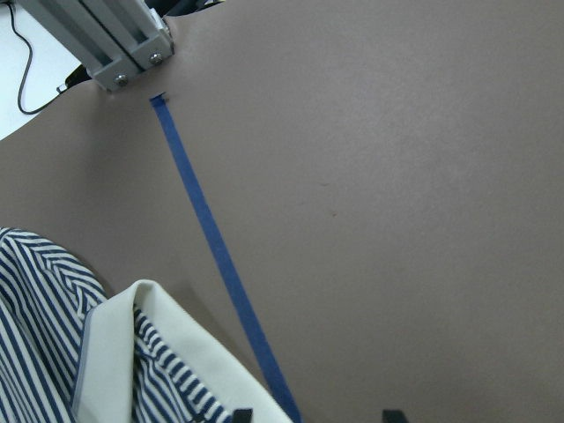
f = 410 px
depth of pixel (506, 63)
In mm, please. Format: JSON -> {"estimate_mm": 251}
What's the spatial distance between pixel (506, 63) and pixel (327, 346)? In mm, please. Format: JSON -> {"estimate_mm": 203}
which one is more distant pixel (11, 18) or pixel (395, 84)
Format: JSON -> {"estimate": "pixel (11, 18)"}
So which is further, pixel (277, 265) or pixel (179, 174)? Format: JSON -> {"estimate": "pixel (179, 174)"}
